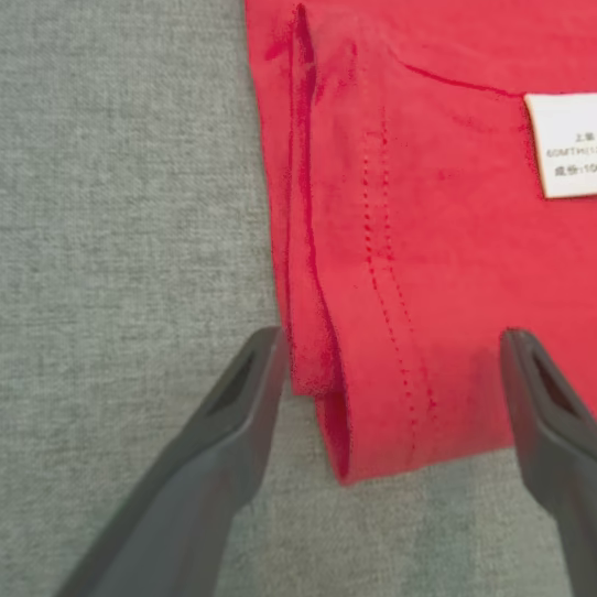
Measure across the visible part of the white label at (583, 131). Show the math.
Real size ≈ 2.9 cm
Endpoints: (576, 93), (596, 194)
Apparent size = √((596 - 576)² + (194 - 93)²) = 103 px
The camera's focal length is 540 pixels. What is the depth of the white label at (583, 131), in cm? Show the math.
Distance = focal length × real size / apparent size = 540 × 2.9 / 103 = 15.2 cm
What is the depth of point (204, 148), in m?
0.128
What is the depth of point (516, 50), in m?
0.150
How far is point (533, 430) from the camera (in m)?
0.084
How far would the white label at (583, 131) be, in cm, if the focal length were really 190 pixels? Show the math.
Distance = focal length × real size / apparent size = 190 × 2.9 / 103 = 5.3 cm
